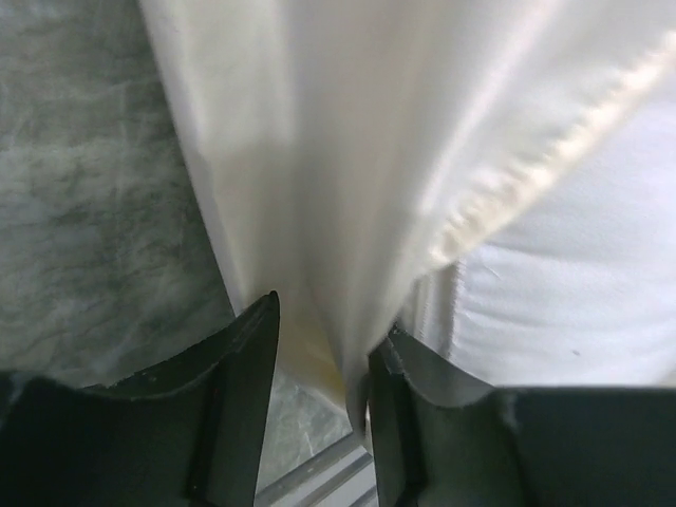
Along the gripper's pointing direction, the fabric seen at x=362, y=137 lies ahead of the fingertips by 0.03 m.
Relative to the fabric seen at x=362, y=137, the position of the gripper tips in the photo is lower.
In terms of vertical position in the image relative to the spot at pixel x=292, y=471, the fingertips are further up.
